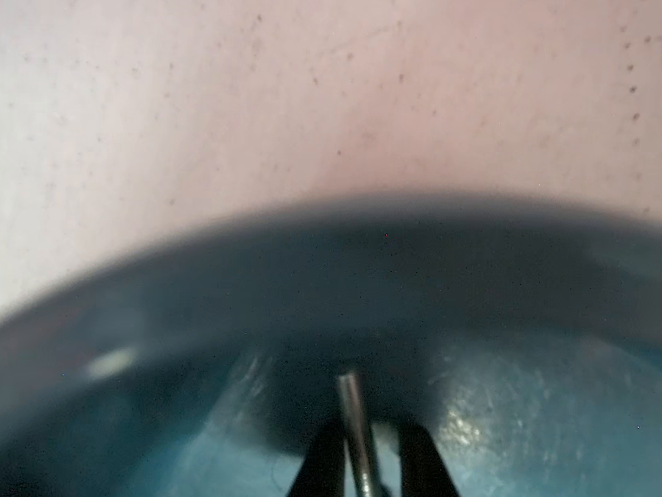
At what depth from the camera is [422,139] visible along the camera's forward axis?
3.18 inches

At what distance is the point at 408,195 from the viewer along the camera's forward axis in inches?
3.31

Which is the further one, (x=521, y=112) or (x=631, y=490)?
(x=631, y=490)

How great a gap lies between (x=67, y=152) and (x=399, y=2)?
0.238ft

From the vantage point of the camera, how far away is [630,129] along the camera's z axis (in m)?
0.076

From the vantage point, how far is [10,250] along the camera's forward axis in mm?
95

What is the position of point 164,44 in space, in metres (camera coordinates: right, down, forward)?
(-0.032, -0.037, 0.080)

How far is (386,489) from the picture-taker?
0.102m

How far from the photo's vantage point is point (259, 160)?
0.279ft

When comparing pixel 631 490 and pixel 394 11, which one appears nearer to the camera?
pixel 394 11

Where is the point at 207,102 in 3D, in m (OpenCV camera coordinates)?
(-0.024, -0.028, 0.083)

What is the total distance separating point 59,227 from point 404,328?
7.7 centimetres

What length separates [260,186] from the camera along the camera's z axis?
8.7cm

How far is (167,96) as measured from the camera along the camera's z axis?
83mm

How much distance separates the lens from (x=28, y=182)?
9.0 centimetres

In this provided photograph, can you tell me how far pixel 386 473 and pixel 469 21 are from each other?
96 millimetres

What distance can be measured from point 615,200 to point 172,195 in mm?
93

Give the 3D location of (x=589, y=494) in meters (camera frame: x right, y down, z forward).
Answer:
(0.065, 0.057, 0.100)

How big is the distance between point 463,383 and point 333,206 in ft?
0.158

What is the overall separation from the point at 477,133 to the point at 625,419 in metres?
0.073
